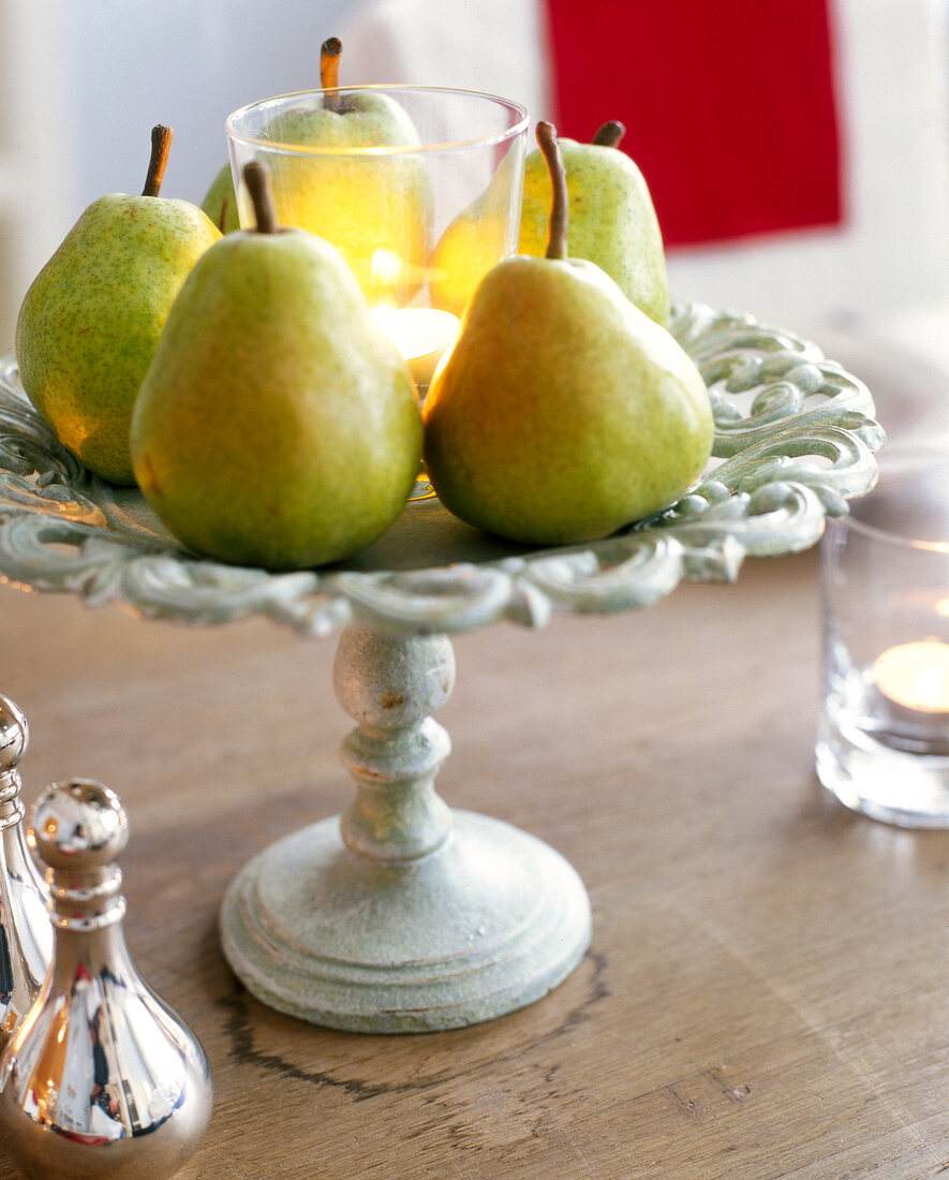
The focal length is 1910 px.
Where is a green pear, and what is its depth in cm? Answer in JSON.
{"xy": [561, 402], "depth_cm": 49.5}
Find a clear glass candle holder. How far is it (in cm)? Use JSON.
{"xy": [394, 192], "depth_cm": 53.8}
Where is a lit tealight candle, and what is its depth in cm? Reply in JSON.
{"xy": [419, 337], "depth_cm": 57.2}
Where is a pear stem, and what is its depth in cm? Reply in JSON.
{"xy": [558, 190], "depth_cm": 51.8}
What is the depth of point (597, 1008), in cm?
58.6
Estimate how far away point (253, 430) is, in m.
0.474
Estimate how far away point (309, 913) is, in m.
0.599
